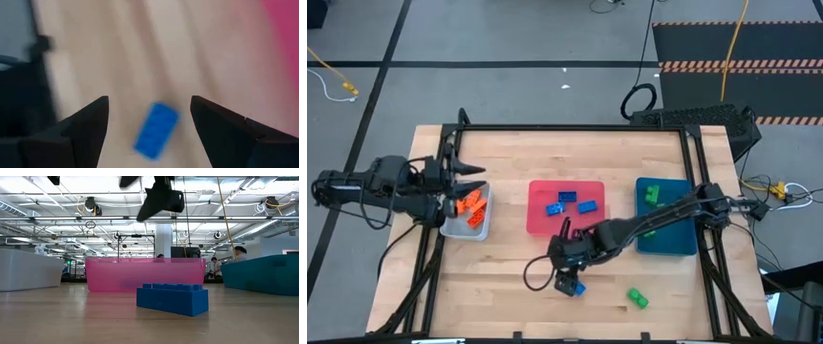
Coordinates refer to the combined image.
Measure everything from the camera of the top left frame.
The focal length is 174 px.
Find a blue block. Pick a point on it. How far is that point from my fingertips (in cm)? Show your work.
Where the fingertips would meet: pixel (149, 102), depth ≈ 10.9 cm
Blue block: pixel (156, 128), depth ≈ 19.7 cm
Forward = object depth - fingertip depth = 19.7 - 10.9 = 8.8 cm
Right of the fingertips ≈ 1.6 cm
Down from the fingertips ≈ 4.5 cm
Straight-line distance = √(forward² + right² + down²) = √(8.8² + 1.6² + 4.5²) = 10.0 cm
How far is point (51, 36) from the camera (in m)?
0.278
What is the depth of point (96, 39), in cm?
24.9
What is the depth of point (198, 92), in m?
0.200
